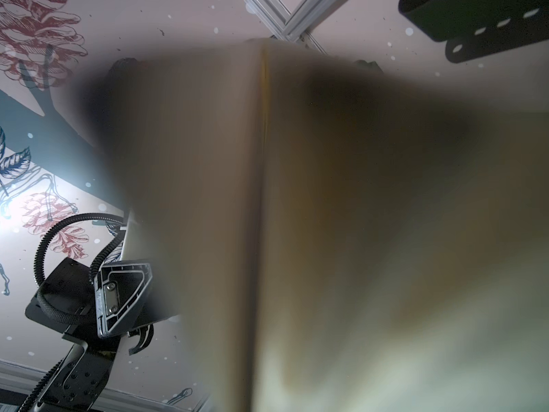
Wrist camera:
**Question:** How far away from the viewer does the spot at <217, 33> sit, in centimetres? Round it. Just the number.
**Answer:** 50

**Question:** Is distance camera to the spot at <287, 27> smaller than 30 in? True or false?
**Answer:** true

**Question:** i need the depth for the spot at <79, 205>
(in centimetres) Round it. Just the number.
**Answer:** 52

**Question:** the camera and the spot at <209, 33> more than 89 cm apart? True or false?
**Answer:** false

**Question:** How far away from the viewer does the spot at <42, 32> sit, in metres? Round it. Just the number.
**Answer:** 0.42

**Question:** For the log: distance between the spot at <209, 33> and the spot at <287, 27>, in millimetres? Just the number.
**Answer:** 171

